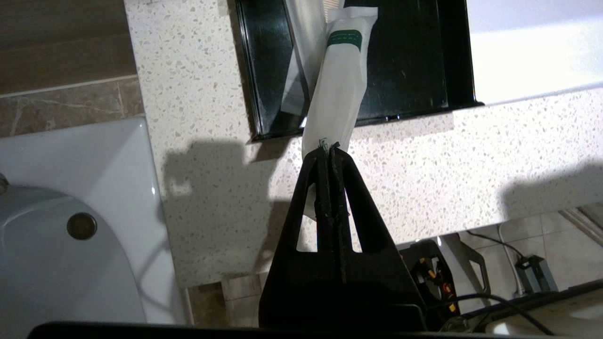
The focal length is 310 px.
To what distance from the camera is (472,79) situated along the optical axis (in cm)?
29.1

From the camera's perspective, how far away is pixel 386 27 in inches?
12.45

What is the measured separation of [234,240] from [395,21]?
0.281 m

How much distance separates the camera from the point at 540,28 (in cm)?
33.8

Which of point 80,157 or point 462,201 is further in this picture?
point 80,157

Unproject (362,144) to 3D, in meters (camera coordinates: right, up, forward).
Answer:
(0.063, 0.028, 0.330)

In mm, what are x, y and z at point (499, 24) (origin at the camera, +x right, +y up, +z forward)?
(215, 159, 333)

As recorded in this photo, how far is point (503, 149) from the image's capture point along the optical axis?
34.0cm

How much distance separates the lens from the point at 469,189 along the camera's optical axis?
13.22 inches

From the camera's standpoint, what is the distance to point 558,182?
34.3cm

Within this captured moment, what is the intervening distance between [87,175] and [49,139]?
10.4 centimetres

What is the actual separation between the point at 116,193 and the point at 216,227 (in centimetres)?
37.6

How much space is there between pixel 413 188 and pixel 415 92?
0.102 m

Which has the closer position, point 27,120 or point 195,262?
point 195,262

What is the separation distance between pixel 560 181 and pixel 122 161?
684mm

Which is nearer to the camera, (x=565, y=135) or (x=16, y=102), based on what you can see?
(x=565, y=135)

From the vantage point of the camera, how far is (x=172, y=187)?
30.6 centimetres

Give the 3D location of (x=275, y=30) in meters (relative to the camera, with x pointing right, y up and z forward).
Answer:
(-0.027, 0.140, 0.305)

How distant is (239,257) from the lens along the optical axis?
315 millimetres

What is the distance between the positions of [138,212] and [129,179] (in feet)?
0.217

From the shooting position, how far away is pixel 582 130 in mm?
348
